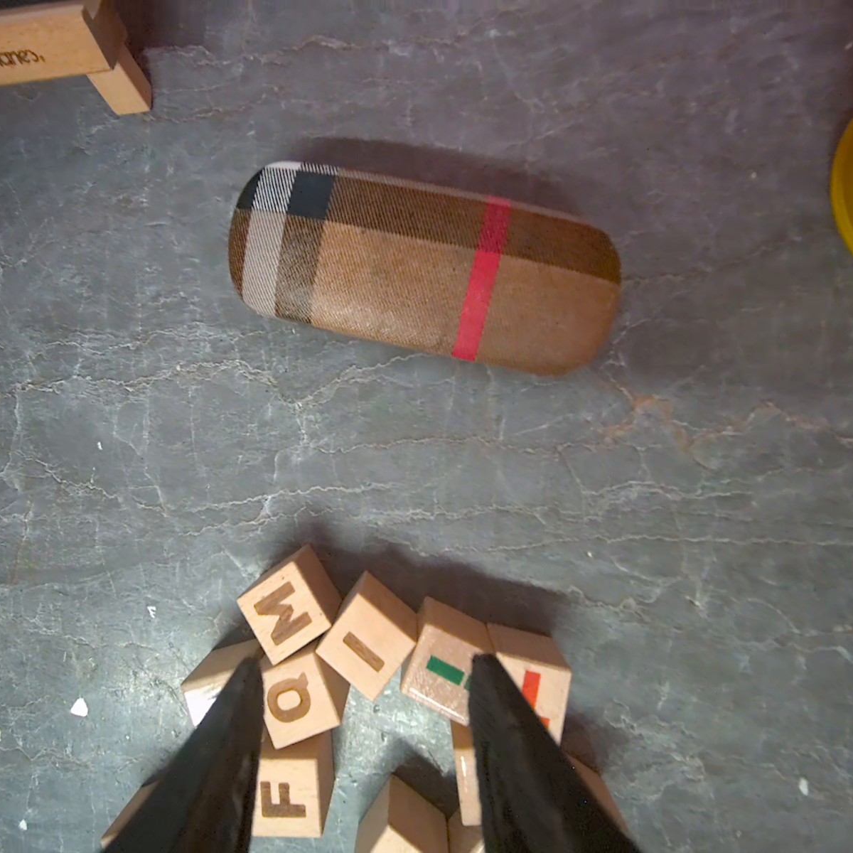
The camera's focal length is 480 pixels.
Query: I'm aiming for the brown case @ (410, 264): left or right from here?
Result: right
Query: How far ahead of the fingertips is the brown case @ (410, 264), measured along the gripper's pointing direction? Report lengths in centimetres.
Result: approx. 13.0 cm
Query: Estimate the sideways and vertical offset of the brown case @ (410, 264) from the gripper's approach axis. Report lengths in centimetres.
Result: right by 1.7 cm and up by 5.5 cm
